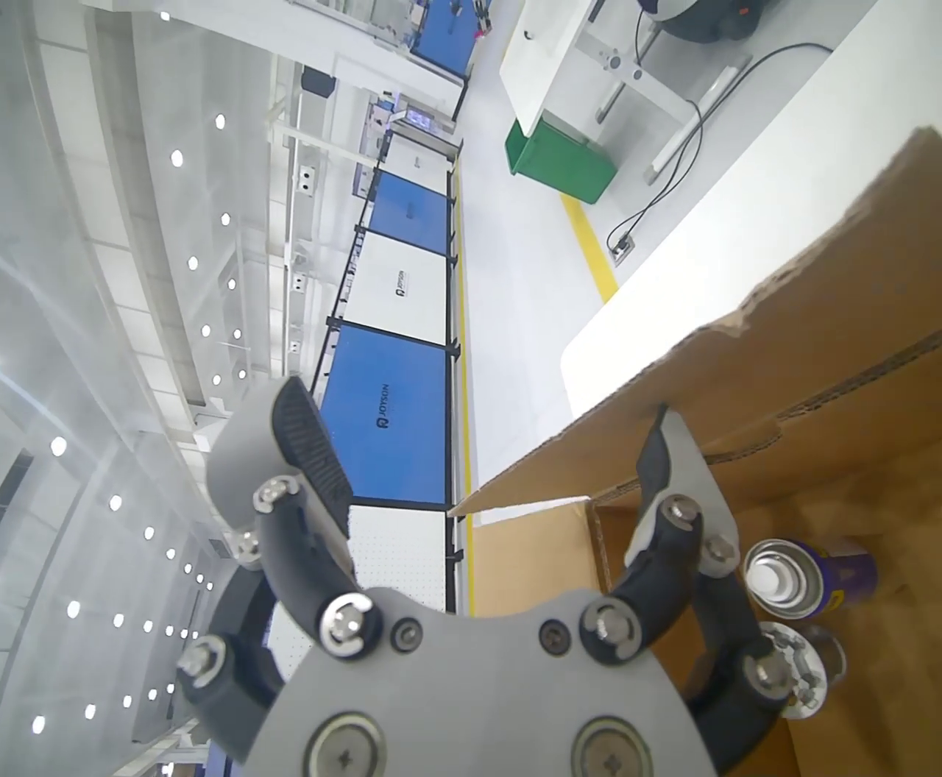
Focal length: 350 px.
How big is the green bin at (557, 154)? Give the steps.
Real size: about 54.1 cm
Opposite edges: (509, 135), (613, 176)
Size in the image = sqrt((613 - 509)^2 + (176 - 135)^2) = 112 px
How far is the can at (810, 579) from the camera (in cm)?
19.0
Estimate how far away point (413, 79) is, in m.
5.586
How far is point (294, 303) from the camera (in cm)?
859.0
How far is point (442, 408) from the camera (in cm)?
289.5
